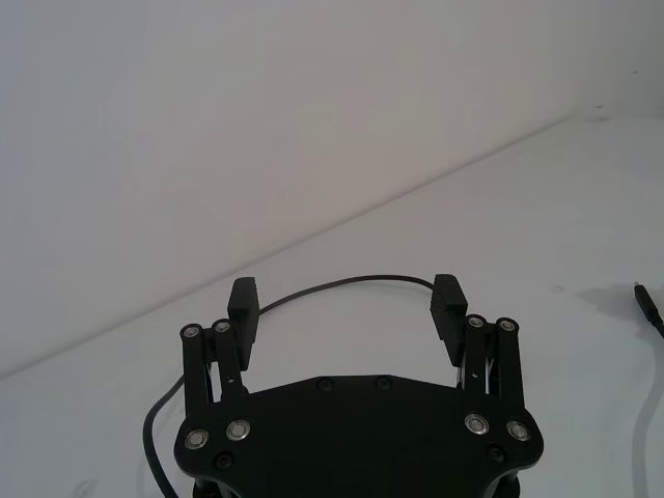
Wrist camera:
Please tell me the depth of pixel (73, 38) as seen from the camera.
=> approx. 0.344 metres
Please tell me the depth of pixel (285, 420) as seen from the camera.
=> approx. 0.102 metres
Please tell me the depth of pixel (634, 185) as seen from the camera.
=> approx. 0.470 metres
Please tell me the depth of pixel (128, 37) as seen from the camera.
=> approx. 0.365 metres
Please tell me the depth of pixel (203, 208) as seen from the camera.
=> approx. 0.455 metres
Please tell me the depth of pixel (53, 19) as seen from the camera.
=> approx. 0.334 metres
